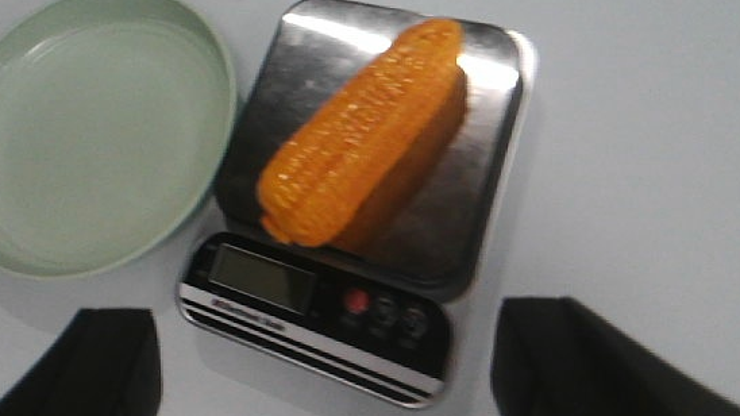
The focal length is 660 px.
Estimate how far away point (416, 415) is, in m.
0.32
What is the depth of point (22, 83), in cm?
44.9
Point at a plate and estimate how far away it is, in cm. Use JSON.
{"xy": [91, 124], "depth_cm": 42.6}
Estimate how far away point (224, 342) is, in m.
0.36
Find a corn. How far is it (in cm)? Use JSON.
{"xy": [339, 178], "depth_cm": 29.5}
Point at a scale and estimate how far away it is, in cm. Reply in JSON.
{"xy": [361, 318], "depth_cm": 31.9}
